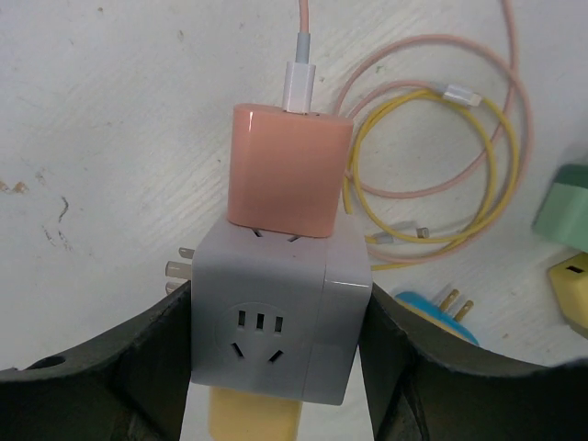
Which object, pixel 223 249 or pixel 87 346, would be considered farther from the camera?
pixel 223 249

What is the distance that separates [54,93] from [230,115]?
10.2cm

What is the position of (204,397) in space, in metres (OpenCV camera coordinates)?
(-0.065, 0.119, 0.244)

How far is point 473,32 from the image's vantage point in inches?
7.74

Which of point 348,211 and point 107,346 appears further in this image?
point 348,211

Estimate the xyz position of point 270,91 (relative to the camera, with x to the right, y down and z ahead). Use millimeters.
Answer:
(-17, -75, 203)

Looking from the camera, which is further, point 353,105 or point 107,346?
point 353,105

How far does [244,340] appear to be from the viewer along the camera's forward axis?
12.2 cm

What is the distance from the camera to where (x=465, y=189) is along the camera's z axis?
0.702 ft

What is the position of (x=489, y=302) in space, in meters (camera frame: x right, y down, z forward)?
(0.122, 0.051, 0.229)

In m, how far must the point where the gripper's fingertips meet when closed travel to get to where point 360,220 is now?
0.09

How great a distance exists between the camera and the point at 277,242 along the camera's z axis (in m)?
0.12

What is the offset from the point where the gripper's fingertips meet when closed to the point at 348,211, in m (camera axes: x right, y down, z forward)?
(0.037, -0.031, 0.067)

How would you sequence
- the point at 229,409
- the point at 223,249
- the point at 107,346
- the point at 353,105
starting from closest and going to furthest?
the point at 107,346 → the point at 223,249 → the point at 229,409 → the point at 353,105

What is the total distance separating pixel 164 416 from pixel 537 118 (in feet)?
0.77

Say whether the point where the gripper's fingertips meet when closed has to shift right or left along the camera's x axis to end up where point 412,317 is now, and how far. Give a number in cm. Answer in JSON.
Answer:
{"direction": "right", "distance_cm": 3.9}

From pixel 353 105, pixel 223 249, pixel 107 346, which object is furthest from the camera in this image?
pixel 353 105

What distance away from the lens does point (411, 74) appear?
0.20 meters

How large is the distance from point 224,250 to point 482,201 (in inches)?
6.68

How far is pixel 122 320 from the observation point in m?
0.23

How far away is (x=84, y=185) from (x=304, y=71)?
6.42 inches

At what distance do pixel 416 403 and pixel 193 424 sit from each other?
0.23 metres

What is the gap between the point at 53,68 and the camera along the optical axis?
0.20 meters

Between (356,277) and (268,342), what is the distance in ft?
0.12

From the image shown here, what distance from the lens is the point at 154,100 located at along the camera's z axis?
8.06 inches

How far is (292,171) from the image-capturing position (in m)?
0.12

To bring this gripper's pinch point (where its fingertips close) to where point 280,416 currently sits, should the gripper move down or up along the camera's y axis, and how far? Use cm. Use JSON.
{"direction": "down", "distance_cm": 5.4}
